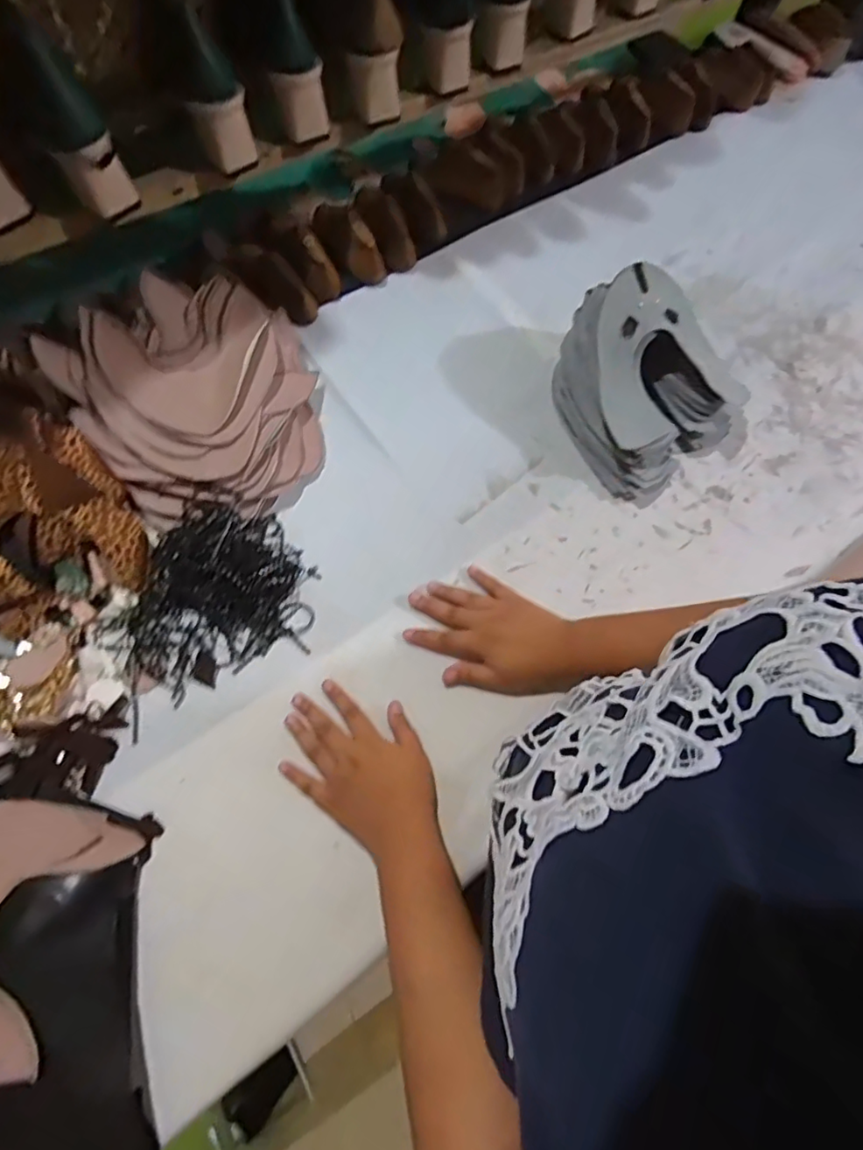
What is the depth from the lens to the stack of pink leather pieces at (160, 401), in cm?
58.6
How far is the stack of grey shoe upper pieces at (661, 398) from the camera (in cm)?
57.7
